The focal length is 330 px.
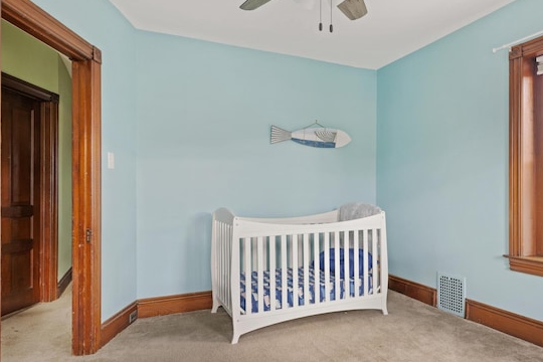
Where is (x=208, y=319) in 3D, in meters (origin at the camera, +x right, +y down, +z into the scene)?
(-0.51, 1.13, 2.69)

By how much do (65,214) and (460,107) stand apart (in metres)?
3.94

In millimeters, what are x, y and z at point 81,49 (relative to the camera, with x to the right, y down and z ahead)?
(-1160, -804, 2153)

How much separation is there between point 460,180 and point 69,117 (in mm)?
3948

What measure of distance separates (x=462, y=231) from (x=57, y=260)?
12.1 ft

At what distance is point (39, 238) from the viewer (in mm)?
3198

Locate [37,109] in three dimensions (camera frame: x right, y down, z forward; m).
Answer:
(-2.15, -0.66, 3.24)

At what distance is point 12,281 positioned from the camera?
2.97 metres

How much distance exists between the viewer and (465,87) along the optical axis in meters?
2.66

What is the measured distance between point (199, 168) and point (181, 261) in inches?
32.8

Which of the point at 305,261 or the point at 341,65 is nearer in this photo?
the point at 305,261

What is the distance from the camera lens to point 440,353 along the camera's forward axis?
2.01 metres

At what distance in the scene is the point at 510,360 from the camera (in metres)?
1.89

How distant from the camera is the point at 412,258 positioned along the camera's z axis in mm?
3134

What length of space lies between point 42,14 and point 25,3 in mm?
122

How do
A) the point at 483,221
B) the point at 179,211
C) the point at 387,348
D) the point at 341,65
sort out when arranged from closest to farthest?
1. the point at 387,348
2. the point at 483,221
3. the point at 179,211
4. the point at 341,65

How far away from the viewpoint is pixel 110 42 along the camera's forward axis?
2.48m

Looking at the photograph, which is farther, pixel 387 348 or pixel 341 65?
pixel 341 65

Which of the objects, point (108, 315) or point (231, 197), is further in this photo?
point (231, 197)

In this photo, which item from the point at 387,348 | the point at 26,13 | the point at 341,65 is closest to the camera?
the point at 26,13

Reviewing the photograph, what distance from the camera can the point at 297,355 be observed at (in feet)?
6.76

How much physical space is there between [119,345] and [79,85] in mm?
1734

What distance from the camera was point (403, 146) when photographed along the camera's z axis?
3.32 metres
